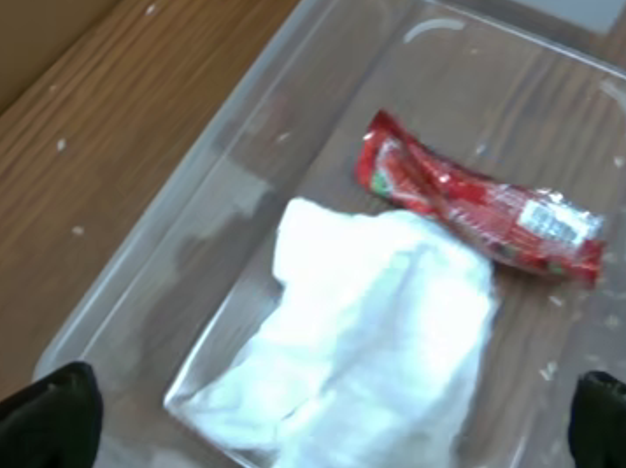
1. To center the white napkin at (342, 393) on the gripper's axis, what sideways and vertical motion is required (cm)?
0.3 centimeters to the right / 12.2 centimeters down
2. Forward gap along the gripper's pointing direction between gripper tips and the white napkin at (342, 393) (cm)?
12.0 centimeters
